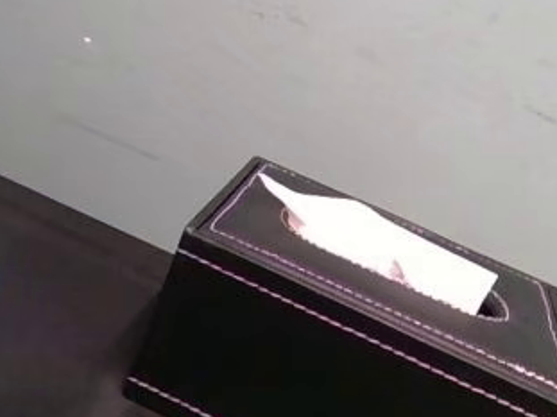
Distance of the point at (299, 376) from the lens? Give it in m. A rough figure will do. About 0.30 metres
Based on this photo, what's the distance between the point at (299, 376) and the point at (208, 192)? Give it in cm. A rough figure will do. About 44 centimetres
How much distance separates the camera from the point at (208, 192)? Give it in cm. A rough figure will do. About 73 centimetres
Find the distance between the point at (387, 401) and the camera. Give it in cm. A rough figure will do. About 30 centimetres
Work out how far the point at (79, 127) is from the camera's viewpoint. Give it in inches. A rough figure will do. About 29 inches
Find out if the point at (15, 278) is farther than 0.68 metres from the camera No
